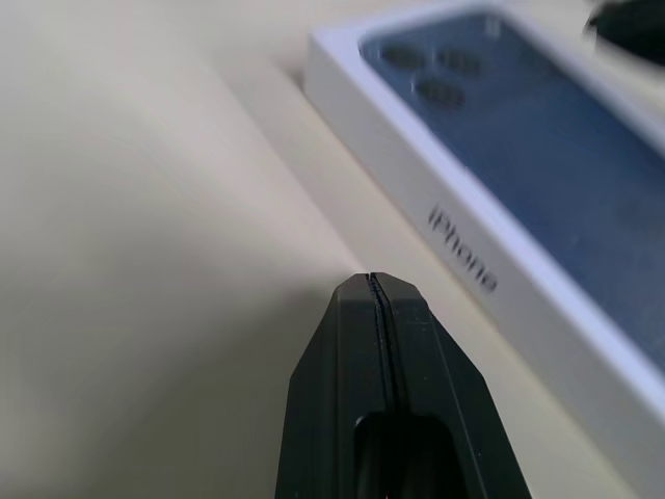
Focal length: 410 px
How far is the spot at (356, 173) from where the picture was taken, in centimeters? Answer in a sentence. In this image, the depth of the spot at (356, 173) is roughly 14.1cm.
does the camera sit more than 20cm from the spot at (409, 262)
True or false? false
Quick check: how far is the spot at (562, 334) from the spot at (530, 288), in centimeters? Answer in a sentence. The distance from the spot at (562, 334) to the spot at (530, 288) is 1.3cm.
Identify whichever of the spot at (481, 160) and the spot at (447, 368) lies farther from the camera. Answer in a sentence. Between the spot at (481, 160) and the spot at (447, 368), the one lying at greater depth is the spot at (481, 160).
In this picture, how far from the camera is the spot at (530, 288), in centimeters? Answer in a sentence. From the viewpoint of this photo, the spot at (530, 288) is 9.9cm away.
what is distance of the spot at (562, 334) to the camera
[centimeters] Answer in a sentence. The image puts the spot at (562, 334) at a depth of 9.7cm.
How far does the spot at (451, 50) lie from the point of view of this shot, in centimeters? Answer in a sentence. The spot at (451, 50) sits 13.4cm from the camera.
